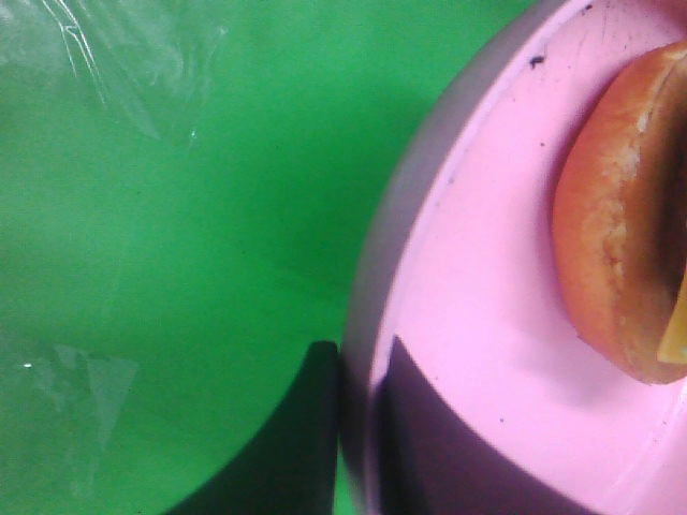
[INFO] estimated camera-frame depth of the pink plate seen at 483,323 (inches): 5.5
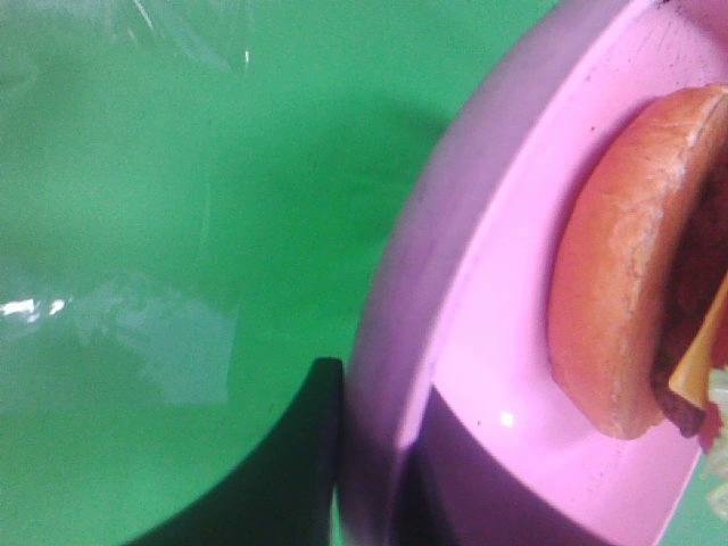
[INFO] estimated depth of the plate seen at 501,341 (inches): 5.7
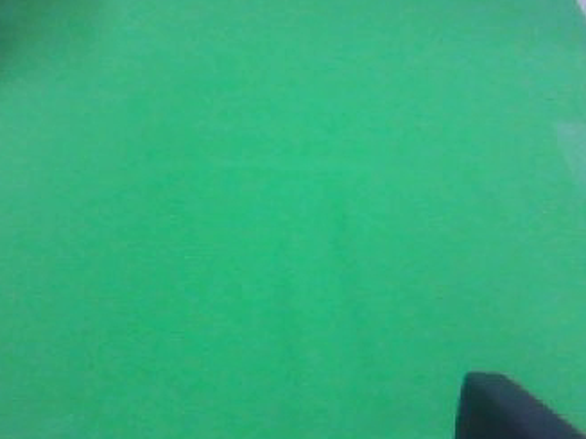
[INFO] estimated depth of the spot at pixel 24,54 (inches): 21.2
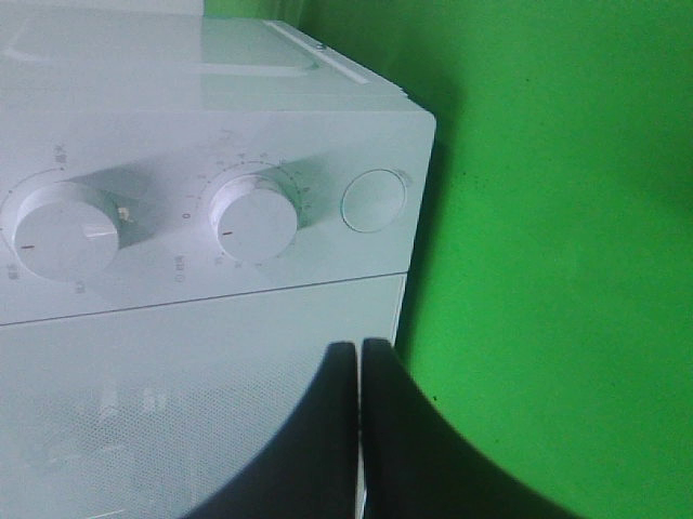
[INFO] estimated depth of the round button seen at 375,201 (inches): 10.5
